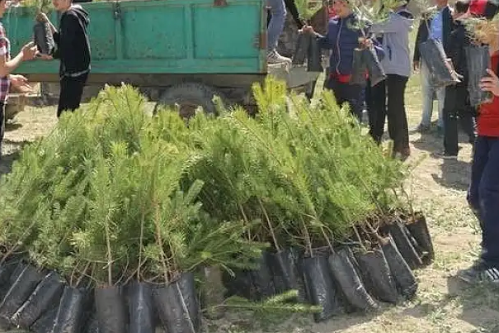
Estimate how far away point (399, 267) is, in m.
3.623
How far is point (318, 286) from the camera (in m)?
3.422
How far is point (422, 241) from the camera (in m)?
4.154
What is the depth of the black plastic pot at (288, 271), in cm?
348.6
